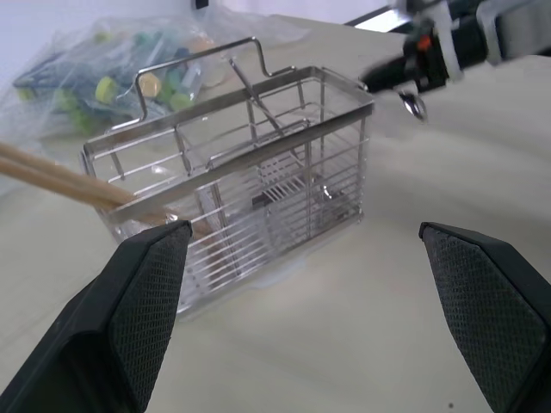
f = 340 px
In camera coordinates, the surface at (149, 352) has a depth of 0.071 m.
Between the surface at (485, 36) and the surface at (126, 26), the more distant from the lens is the surface at (126, 26).
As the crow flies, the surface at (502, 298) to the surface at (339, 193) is 0.260 m.
